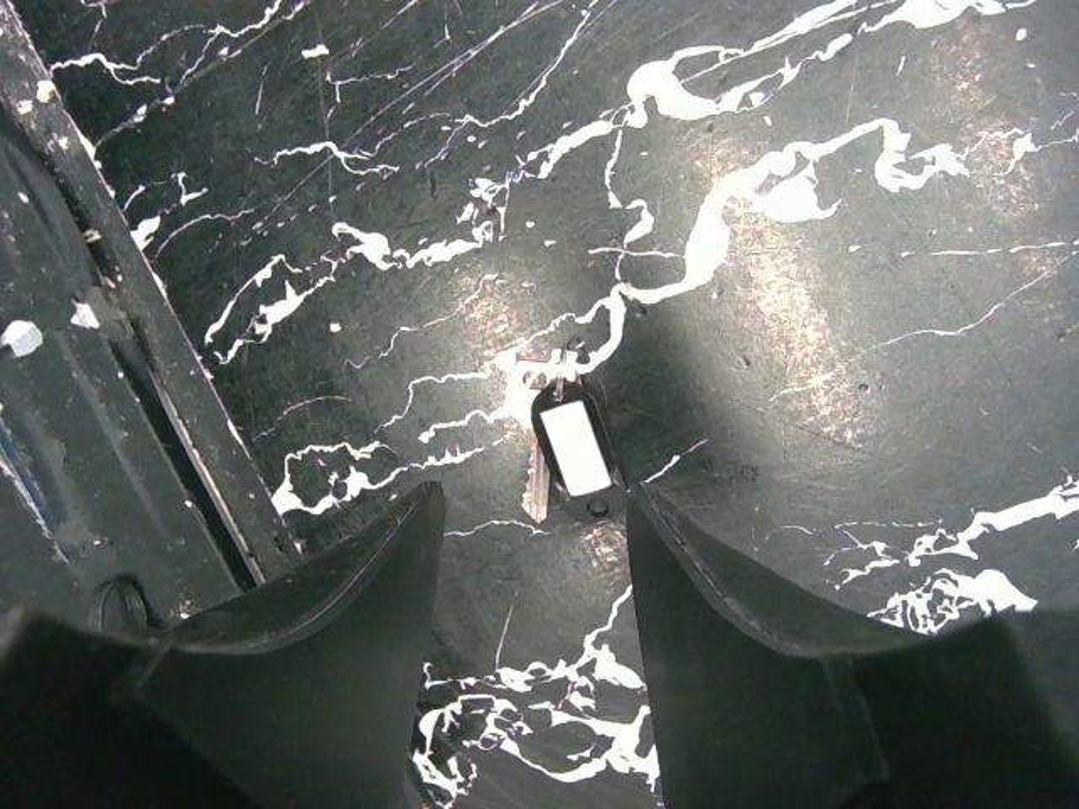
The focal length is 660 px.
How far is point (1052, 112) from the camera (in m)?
0.175
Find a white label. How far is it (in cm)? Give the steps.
Pixel: (570, 437)
Edge pixels: (561, 407), (591, 493)
Size in the image = √((591 - 561)² + (493 - 407)²) = 91 px
Real size ≈ 3.0 cm
Depth = focal length · real size / size in the image = 660 · 3.0 / 91 = 21.8 cm
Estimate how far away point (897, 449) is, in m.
0.198
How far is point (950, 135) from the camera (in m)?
0.180
